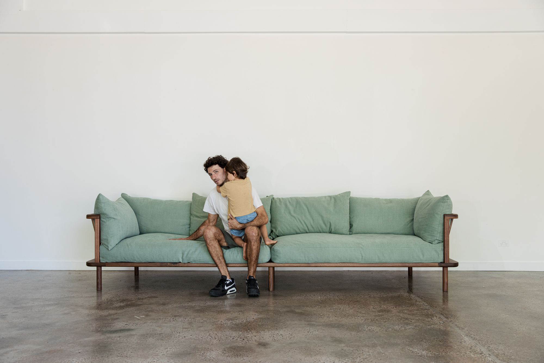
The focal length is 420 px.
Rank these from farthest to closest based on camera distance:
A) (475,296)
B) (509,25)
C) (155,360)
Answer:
(509,25) → (475,296) → (155,360)

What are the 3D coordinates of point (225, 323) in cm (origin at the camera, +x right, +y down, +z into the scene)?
(-31, 94, 277)

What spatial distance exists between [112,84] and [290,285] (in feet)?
10.1

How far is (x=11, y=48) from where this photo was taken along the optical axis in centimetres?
492

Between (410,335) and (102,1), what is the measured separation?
15.8 feet

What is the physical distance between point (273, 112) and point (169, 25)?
157cm

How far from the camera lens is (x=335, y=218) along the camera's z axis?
432 centimetres

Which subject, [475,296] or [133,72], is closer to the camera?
[475,296]

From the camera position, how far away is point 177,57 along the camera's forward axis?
16.1ft

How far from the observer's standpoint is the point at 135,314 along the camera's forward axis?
301cm

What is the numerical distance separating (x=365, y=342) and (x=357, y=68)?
3357 mm

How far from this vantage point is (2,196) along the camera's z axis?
4.89 metres

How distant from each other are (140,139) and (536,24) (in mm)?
4727

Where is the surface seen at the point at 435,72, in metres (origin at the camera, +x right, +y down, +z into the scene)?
(1.90, -1.27, 4.88)

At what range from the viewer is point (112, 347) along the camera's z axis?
2355mm

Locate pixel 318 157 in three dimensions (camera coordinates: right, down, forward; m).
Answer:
(0.54, -0.28, 4.88)

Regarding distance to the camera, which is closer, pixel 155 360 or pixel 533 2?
pixel 155 360

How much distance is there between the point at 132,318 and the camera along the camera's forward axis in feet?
9.57

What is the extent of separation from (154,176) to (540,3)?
486cm

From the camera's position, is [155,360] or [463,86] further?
[463,86]

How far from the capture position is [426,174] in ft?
15.9

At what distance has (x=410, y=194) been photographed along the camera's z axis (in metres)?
4.84

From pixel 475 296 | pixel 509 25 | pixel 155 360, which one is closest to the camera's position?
pixel 155 360
